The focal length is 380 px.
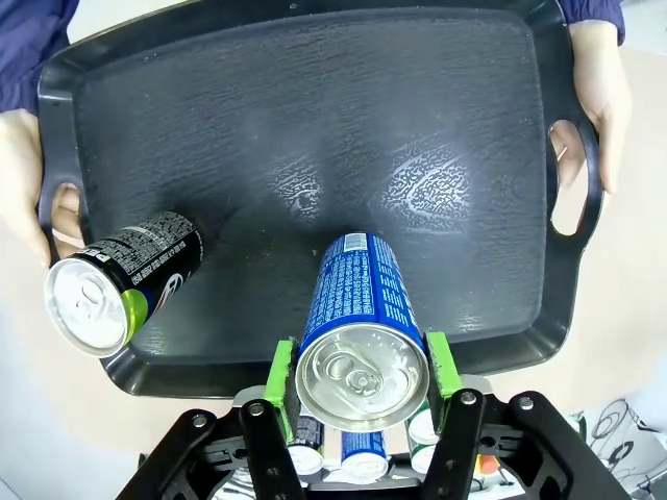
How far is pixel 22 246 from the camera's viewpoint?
0.447 meters

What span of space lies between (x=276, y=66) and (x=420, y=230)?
151 millimetres

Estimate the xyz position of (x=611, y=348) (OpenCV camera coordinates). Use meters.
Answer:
(0.452, 0.152, 0.483)

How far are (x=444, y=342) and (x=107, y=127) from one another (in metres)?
0.269

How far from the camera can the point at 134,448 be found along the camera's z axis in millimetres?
565

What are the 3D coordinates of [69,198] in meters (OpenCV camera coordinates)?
(-0.208, -0.045, 0.245)

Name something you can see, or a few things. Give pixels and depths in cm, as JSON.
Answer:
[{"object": "tray", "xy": [313, 126], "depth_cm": 24.1}, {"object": "can", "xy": [363, 353], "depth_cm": 13.2}]

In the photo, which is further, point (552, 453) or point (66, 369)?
point (66, 369)

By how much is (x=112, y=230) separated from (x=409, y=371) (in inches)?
9.82

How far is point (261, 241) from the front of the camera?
26.4cm

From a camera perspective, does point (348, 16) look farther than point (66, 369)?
No

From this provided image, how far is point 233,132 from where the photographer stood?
242mm

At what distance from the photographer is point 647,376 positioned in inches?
19.97

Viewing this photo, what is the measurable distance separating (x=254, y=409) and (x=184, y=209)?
192mm

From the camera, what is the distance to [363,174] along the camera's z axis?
250 mm

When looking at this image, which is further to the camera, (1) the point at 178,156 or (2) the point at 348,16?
(1) the point at 178,156

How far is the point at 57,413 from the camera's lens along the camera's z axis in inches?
21.84

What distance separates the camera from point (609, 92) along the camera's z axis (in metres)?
0.185
